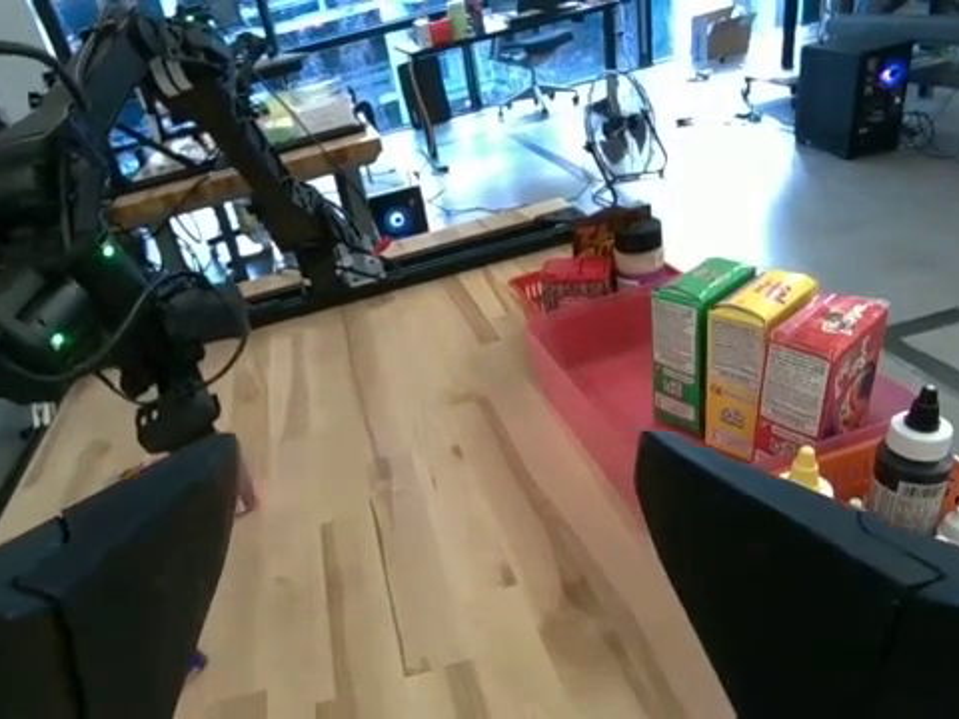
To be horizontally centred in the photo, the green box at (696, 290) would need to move left.
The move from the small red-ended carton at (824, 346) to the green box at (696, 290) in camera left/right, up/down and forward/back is 39 mm left, 42 mm up and 83 mm forward.
